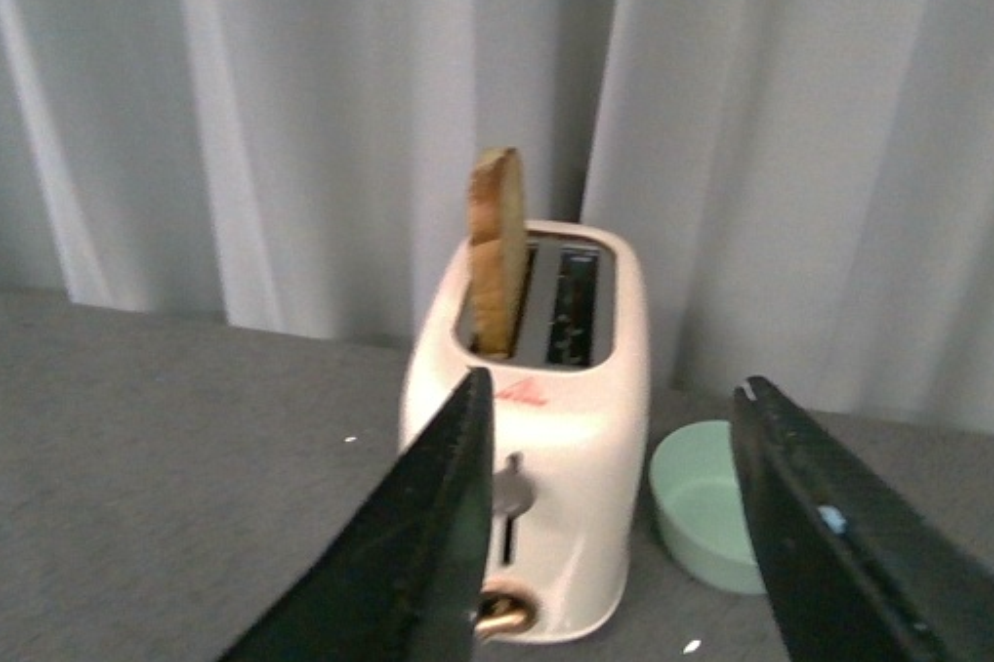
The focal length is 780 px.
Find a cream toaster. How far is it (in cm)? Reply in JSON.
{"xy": [571, 389], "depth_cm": 36.9}
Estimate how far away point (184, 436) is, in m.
0.545
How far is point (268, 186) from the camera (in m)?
0.597
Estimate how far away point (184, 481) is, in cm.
50.9
